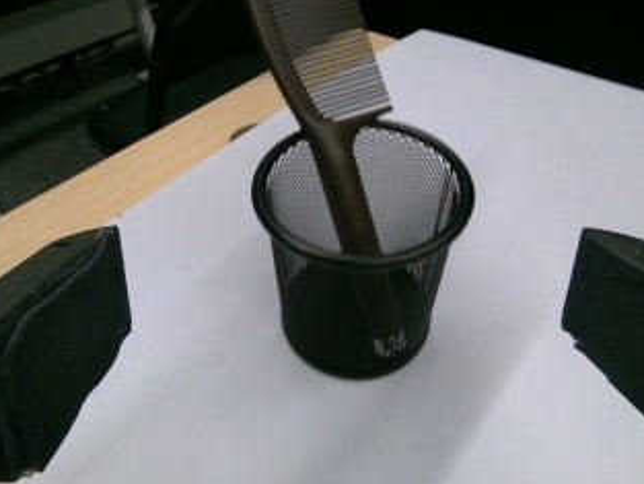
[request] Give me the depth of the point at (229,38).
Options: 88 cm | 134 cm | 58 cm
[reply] 58 cm
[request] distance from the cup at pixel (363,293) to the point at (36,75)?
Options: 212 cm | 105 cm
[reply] 212 cm
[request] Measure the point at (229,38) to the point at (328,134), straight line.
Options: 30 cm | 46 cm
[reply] 46 cm
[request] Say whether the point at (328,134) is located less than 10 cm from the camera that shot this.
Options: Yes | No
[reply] No
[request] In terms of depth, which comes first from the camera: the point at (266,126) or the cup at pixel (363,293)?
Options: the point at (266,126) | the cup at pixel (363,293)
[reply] the cup at pixel (363,293)
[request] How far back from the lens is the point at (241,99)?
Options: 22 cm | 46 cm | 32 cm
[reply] 46 cm
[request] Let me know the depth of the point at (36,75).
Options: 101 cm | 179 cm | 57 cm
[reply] 179 cm
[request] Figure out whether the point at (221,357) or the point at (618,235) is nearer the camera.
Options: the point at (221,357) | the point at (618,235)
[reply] the point at (618,235)
